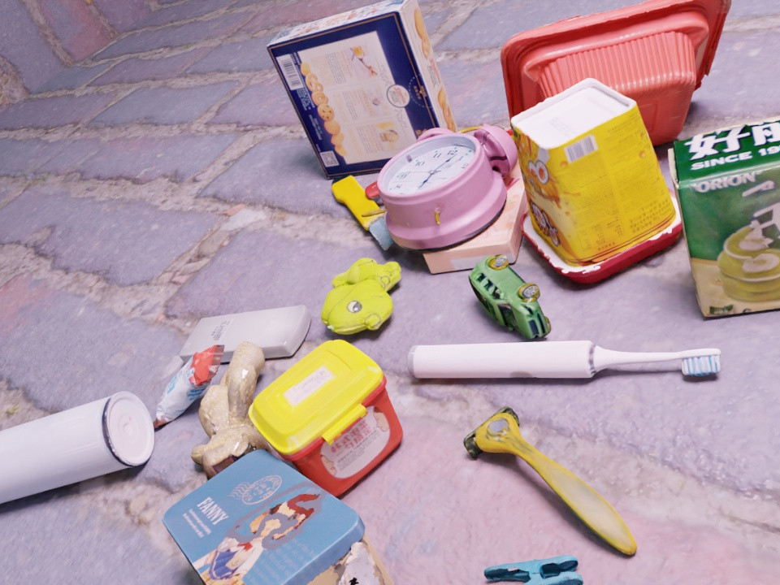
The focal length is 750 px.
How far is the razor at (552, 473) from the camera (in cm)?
46.1
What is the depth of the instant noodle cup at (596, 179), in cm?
59.8
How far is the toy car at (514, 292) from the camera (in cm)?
59.1
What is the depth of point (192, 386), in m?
0.663
